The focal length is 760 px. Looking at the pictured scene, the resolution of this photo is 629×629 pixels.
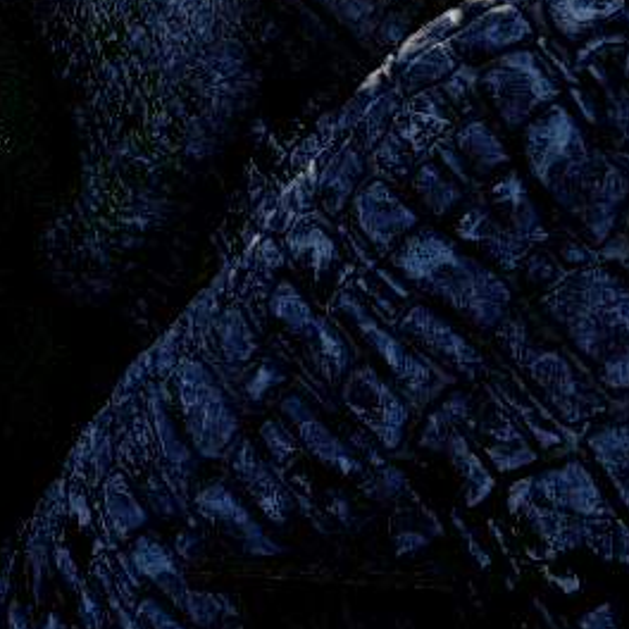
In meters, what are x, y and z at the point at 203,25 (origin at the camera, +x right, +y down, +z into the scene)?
(-2.26, -6.01, 15.09)

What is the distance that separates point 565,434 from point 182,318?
4.02 m

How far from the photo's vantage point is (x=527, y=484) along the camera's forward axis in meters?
6.13

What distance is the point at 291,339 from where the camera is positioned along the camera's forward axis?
6.97 meters

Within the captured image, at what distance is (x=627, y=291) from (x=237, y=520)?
3.89 metres

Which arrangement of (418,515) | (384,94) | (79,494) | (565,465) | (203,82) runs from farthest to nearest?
(203,82)
(79,494)
(418,515)
(384,94)
(565,465)

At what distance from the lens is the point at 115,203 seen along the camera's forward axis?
14.3 meters

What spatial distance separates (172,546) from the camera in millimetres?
7981

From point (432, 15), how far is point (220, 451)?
20.9 feet

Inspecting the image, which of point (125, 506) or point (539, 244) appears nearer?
point (539, 244)

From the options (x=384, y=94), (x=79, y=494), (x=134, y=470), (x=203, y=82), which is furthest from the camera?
(x=203, y=82)

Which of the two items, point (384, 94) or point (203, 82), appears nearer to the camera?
point (384, 94)

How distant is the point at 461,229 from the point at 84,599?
221 inches

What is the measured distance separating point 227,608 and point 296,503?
1491 mm

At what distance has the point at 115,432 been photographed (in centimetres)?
829

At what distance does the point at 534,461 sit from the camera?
6091 millimetres

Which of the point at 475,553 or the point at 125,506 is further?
the point at 125,506

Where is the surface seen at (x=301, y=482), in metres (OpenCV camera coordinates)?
(-0.19, 1.39, 7.13)

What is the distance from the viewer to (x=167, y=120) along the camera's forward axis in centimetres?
1379

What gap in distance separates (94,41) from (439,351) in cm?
1615

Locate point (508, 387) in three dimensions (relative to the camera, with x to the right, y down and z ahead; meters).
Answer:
(1.34, 0.46, 6.24)

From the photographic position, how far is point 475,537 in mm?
6429

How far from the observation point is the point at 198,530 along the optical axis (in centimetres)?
779
